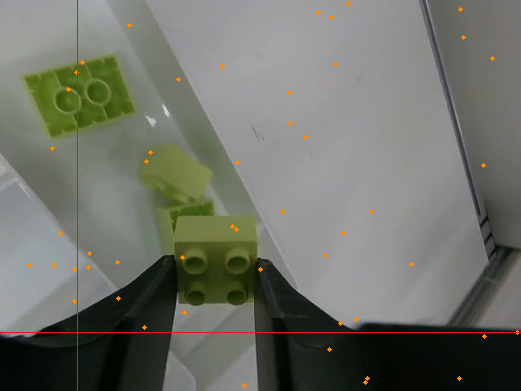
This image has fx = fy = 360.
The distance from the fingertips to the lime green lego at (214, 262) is 0.4 in.
